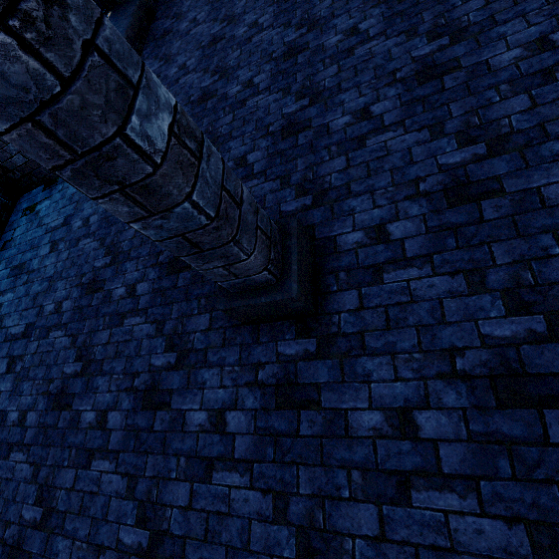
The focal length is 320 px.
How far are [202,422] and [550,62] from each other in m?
4.22

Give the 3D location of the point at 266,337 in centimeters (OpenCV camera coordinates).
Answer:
(-12, 52, 284)

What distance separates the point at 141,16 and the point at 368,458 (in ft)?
29.3

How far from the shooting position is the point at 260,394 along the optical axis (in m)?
2.64

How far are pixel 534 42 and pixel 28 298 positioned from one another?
23.1 feet

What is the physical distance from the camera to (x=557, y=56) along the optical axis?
2741 mm

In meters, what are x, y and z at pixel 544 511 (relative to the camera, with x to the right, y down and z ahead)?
(1.40, 1.23, 1.67)

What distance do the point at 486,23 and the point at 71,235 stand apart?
240 inches

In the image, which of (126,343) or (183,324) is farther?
(126,343)

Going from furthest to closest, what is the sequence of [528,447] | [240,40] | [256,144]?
[240,40] → [256,144] → [528,447]

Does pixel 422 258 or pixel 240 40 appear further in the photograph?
pixel 240 40

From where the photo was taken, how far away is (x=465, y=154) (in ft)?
8.96

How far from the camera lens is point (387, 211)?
9.30 ft

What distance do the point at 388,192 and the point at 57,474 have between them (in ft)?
14.4

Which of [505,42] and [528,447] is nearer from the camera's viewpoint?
[528,447]

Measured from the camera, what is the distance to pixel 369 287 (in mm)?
2614

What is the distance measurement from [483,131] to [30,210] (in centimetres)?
788

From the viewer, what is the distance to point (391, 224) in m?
2.76

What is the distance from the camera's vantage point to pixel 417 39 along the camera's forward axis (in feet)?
11.6

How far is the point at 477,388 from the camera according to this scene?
6.63ft

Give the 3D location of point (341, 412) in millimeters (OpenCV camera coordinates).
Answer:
(449, 972, 2307)

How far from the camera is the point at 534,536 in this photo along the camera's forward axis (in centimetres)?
165

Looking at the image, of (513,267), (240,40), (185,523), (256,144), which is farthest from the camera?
(240,40)
